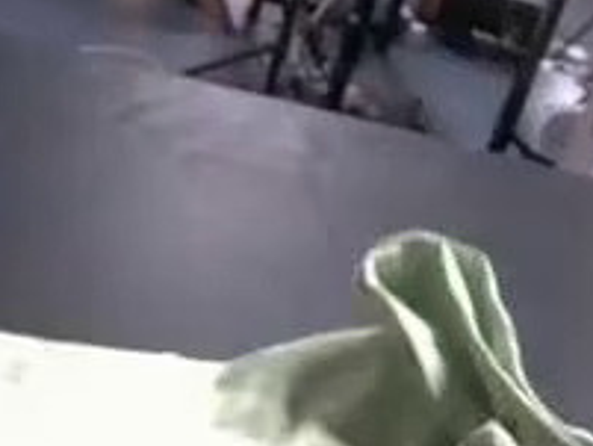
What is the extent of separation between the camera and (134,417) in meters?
0.328

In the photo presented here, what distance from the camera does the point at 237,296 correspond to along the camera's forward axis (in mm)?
429

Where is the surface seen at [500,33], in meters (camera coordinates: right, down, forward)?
(0.862, -0.795, 4.027)

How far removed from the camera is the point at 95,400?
0.334 meters

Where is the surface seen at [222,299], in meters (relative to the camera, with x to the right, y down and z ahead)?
(-0.029, 0.033, 0.424)

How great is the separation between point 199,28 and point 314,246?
2791 mm

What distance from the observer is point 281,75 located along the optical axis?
2534mm

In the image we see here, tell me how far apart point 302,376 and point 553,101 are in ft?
8.856

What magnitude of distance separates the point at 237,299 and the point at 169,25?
9.185 ft

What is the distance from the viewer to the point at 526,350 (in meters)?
0.460

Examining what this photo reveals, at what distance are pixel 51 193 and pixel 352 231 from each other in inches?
5.80

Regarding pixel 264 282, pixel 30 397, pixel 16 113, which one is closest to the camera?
pixel 30 397

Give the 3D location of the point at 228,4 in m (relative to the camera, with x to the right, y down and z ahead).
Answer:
(-0.199, -0.688, 3.176)

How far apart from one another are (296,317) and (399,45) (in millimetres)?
3321

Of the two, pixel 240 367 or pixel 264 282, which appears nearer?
pixel 240 367

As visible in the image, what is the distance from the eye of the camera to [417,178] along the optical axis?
1.933 ft

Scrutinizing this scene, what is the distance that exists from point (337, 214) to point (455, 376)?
0.260m

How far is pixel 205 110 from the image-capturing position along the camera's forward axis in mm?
582

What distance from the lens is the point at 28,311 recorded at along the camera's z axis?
382 millimetres

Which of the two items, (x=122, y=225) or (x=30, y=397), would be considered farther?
(x=122, y=225)

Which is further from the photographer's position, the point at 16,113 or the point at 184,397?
the point at 16,113

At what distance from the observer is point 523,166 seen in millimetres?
665

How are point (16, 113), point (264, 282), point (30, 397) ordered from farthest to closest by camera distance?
1. point (16, 113)
2. point (264, 282)
3. point (30, 397)
